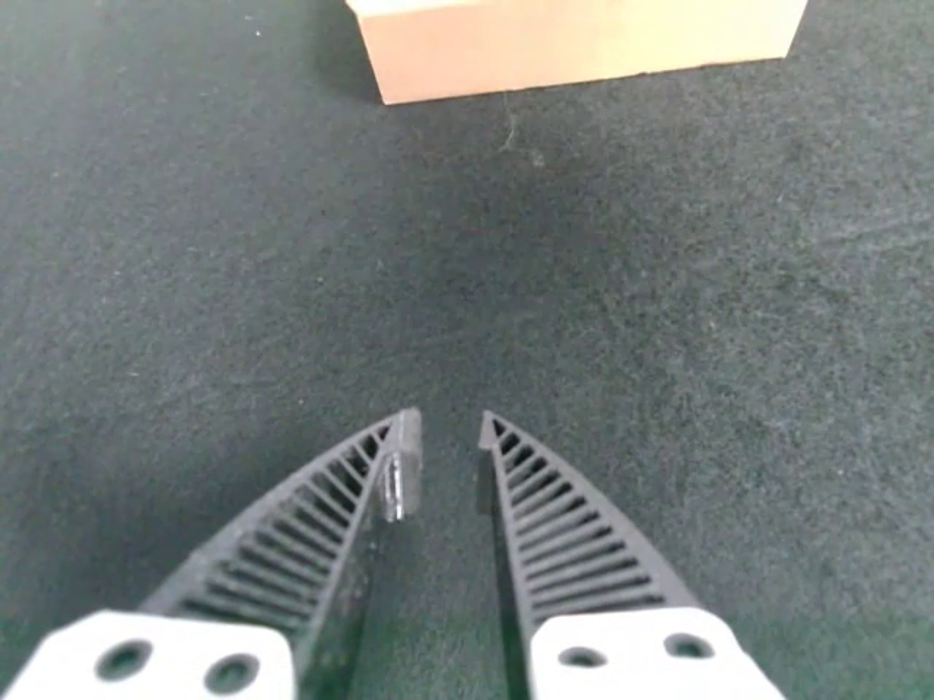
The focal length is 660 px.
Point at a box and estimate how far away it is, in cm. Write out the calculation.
Location: (584, 45)
Edges: (368, 52), (787, 52)
Size in pixels = 787 - 368 = 419 px
True size ≈ 14.8 cm
Depth = focal length × true size / size in pixels = 660 × 14.8 / 419 = 23.3 cm
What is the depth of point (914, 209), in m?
0.199
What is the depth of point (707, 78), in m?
0.235
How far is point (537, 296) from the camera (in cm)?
19.9
